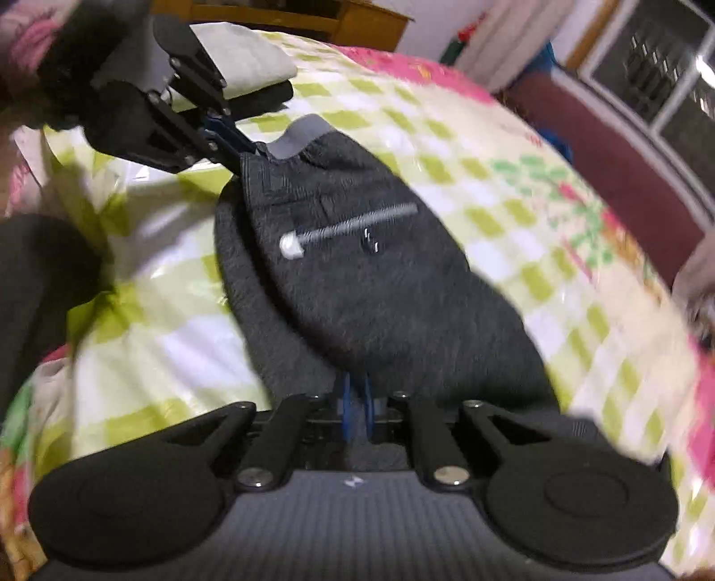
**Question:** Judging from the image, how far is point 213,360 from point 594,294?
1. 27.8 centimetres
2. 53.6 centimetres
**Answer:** 2

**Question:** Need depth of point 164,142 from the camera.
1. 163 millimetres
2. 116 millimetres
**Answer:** 1

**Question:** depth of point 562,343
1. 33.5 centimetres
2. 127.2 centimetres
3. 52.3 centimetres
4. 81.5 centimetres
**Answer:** 1

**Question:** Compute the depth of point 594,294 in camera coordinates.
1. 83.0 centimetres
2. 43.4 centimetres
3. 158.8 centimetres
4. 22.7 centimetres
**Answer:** 2

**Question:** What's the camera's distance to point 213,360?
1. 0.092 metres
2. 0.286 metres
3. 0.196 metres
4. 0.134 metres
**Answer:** 3

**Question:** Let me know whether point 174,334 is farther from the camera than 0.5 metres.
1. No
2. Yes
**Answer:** 1

